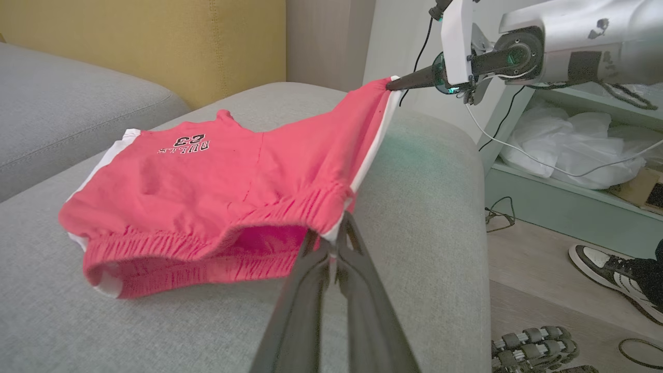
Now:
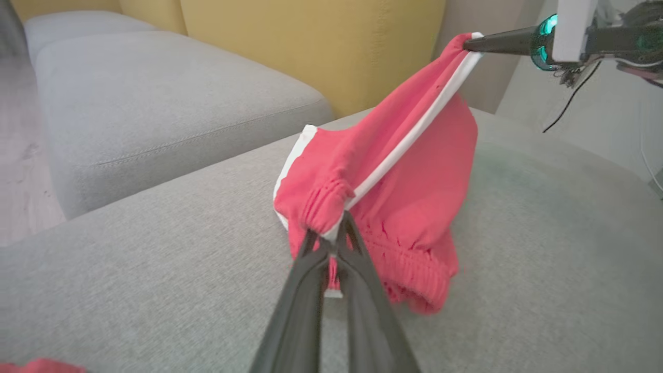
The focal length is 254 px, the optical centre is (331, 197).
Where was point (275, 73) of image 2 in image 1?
[111, 74]
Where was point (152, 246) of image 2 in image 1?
out of view
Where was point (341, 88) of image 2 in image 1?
[192, 81]
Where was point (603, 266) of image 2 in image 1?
[400, 207]
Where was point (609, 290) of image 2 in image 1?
[401, 227]
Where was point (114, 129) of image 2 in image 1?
out of view
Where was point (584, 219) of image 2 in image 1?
[392, 170]
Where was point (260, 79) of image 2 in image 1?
[88, 83]
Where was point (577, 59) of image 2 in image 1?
moved
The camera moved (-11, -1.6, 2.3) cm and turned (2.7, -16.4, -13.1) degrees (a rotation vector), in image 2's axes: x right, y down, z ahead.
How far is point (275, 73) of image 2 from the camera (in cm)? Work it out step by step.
Same point in image 1: (111, 74)
Lens distortion: too large to triangulate
Estimated depth ~ 68.1 cm
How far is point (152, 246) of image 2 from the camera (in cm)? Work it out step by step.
Same point in image 1: out of view, so can't triangulate
Estimated depth ~ 20.2 cm
